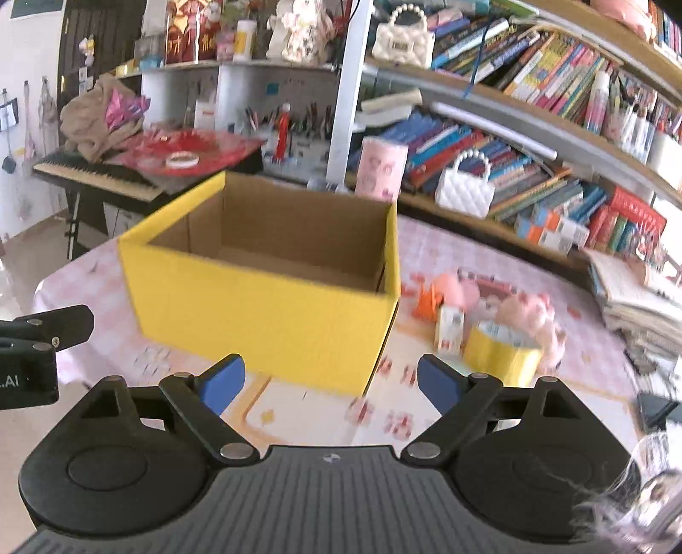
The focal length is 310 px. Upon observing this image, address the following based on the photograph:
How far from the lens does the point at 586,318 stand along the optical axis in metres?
0.46

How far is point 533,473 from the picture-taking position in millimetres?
42

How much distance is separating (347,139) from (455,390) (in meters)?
0.66

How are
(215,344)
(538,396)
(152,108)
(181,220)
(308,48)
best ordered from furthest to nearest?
1. (152,108)
2. (308,48)
3. (181,220)
4. (215,344)
5. (538,396)

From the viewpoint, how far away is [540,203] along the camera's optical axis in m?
0.60

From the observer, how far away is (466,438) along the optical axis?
6.0 centimetres

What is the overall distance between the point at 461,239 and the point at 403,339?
37.1 cm

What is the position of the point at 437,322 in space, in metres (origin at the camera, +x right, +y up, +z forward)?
(0.125, -0.045, 0.350)

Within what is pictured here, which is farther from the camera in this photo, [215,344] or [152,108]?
[152,108]

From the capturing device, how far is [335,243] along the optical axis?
1.404 feet

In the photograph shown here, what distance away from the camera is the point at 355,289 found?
42.3 cm

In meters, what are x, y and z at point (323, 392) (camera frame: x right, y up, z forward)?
(-0.005, -0.102, 0.283)

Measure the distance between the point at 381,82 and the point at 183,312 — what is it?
762 mm

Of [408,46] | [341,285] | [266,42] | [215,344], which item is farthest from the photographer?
[266,42]

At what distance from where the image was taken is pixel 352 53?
1.773 ft

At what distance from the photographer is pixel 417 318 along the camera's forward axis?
39.5 cm

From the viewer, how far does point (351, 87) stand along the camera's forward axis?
584 mm

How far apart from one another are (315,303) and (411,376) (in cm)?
15.2

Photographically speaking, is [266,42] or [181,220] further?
[266,42]

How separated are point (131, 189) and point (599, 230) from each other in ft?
3.67

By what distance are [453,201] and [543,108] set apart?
0.976 ft

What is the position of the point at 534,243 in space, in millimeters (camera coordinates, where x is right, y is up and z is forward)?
(463, 89, 604)

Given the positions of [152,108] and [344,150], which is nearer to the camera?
[344,150]
